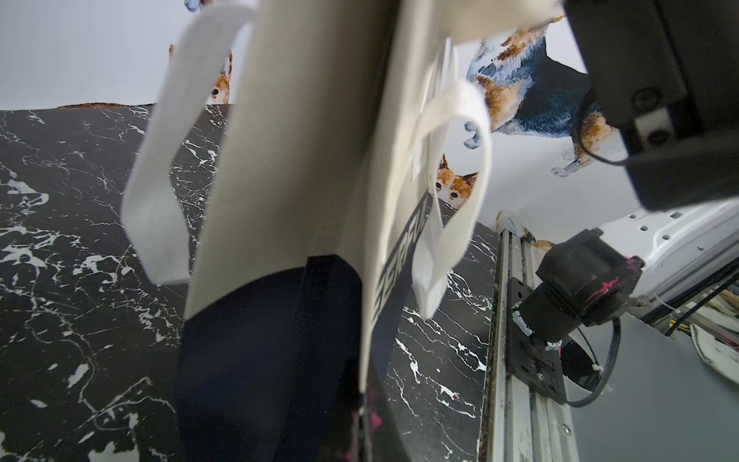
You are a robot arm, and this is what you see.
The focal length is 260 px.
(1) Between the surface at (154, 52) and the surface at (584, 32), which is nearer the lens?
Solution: Of the surface at (154, 52) and the surface at (584, 32), the one nearer the lens is the surface at (584, 32).
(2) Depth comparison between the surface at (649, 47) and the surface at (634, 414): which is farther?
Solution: Of the surface at (649, 47) and the surface at (634, 414), the camera is farther from the surface at (634, 414).
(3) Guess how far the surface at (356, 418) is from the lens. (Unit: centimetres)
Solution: The range from the camera to the surface at (356, 418) is 6.7 cm.
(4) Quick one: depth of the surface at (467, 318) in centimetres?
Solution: The surface at (467, 318) lies at roughly 36.6 cm from the camera.
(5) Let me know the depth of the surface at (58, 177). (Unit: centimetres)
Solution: The range from the camera to the surface at (58, 177) is 29.8 cm.
